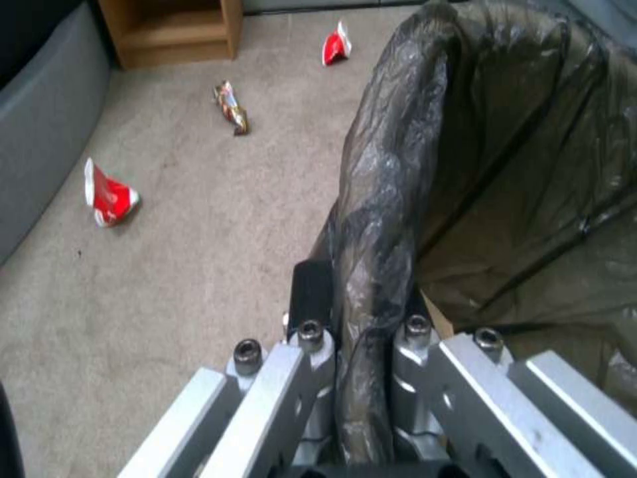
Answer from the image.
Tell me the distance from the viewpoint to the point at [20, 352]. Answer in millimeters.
554 mm
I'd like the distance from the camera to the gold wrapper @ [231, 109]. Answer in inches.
36.5 in
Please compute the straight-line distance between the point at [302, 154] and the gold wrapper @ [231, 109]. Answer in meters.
0.249 m
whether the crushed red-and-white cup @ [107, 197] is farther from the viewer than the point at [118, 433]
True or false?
True
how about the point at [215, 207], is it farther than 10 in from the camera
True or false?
True
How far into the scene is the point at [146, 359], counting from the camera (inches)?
21.7 in
